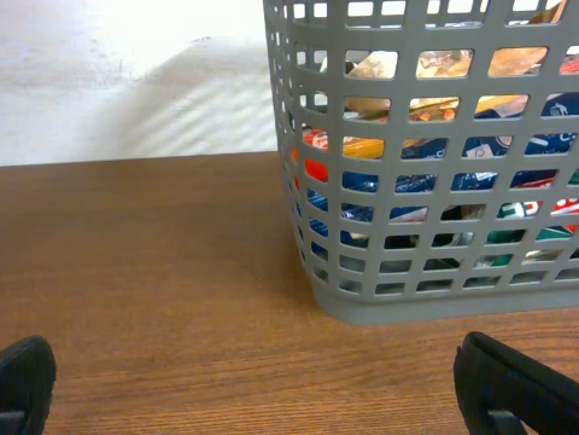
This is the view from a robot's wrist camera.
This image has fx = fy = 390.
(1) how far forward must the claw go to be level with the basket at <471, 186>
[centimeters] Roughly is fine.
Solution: about 15 centimeters
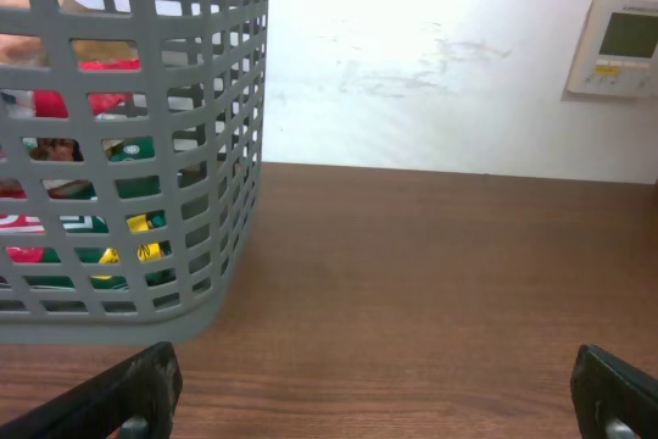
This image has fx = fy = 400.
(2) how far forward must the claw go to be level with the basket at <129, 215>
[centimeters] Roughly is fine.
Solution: about 13 centimeters
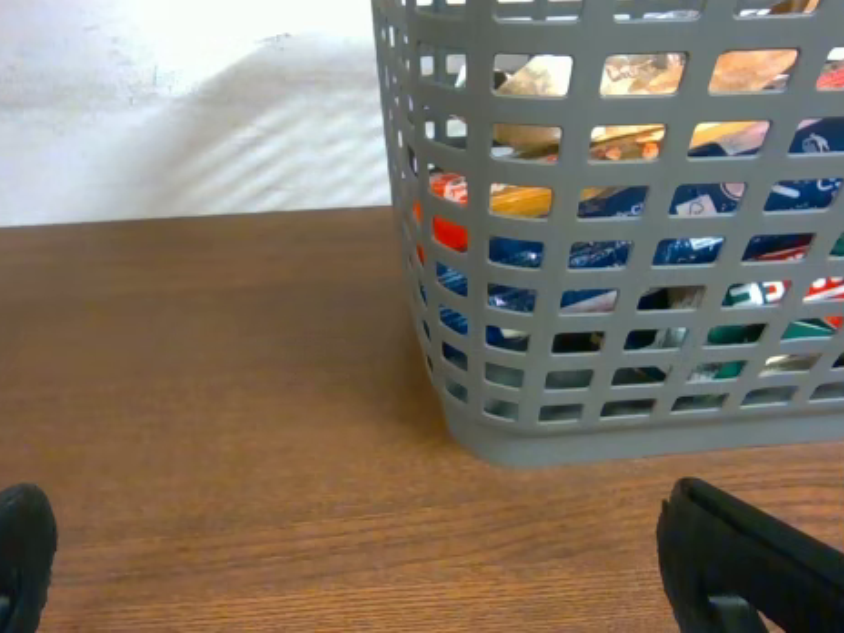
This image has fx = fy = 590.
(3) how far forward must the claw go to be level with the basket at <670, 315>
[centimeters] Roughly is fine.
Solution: about 15 centimeters
